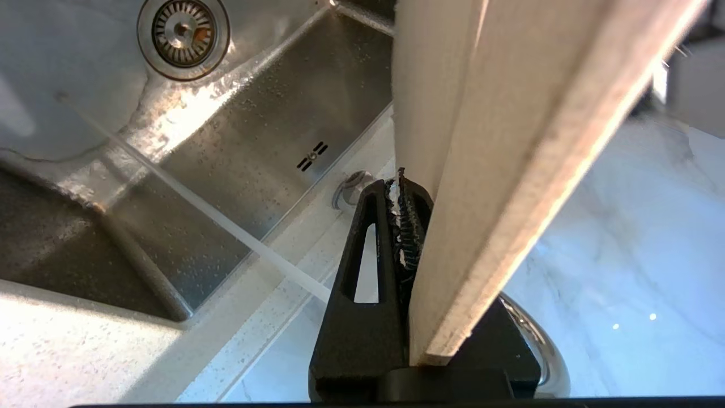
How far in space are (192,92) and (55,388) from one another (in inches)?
13.92

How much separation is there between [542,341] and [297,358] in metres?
0.304

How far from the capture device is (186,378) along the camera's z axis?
17.90 inches

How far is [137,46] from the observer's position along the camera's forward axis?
0.395 meters

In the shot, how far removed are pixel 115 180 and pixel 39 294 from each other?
24.6cm

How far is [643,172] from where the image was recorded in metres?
0.569

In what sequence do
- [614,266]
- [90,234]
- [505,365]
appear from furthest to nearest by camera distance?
[614,266] > [90,234] > [505,365]

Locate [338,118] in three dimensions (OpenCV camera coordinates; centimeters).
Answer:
(-3.4, -12.4, 51.2)

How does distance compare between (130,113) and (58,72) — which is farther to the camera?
(130,113)

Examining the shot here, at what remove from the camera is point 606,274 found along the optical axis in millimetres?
515

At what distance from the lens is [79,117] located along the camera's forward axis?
385mm

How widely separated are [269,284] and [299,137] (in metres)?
0.206

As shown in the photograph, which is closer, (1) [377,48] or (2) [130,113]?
(2) [130,113]

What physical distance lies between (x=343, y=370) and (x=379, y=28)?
591 millimetres

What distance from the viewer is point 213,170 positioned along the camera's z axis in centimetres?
48.2

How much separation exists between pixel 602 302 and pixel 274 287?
0.461m

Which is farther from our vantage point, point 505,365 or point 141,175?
point 141,175

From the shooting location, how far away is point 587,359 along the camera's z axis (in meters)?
0.473

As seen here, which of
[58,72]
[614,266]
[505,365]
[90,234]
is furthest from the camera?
[614,266]

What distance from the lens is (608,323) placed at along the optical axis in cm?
48.9

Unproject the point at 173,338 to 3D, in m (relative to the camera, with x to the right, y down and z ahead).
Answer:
(-0.205, 0.143, 0.390)

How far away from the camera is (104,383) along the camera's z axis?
13.46 inches

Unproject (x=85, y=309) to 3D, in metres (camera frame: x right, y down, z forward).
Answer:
(-0.218, 0.081, 0.282)
